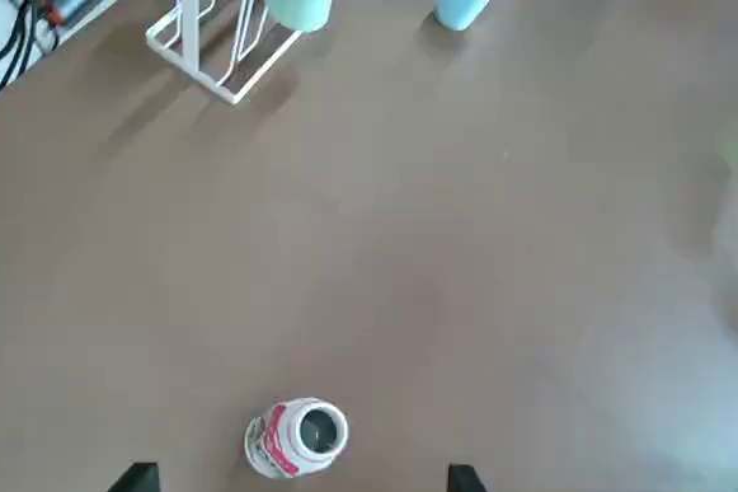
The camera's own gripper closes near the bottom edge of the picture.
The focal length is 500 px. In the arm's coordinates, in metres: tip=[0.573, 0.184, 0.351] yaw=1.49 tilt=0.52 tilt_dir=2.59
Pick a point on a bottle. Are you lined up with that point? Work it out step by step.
Bottle: at (296, 437)
Spot straight below the gripper: (241, 477)
Offset right in the picture ~ 0.023 m
Offset up in the picture ~ 0.024 m
Picture right, in the arm's axes = (cos(yaw), sin(yaw)) = (cos(1.49), sin(1.49)) = (0.081, 0.997)
Picture up, in the arm's axes = (-sin(yaw), cos(yaw)) = (-0.997, 0.081)
Move = offset right * picture right + offset up * picture up = 0.023 * (0.081, 0.997) + 0.024 * (-0.997, 0.081) = (-0.022, 0.025) m
Goal = tip + move = (0.573, 0.184) + (-0.022, 0.025) = (0.551, 0.209) m
Distance to move = sqrt((-0.022)**2 + 0.025**2) = 0.033 m
Lined up (within 0.02 m)? 0.033 >= 0.02, so no
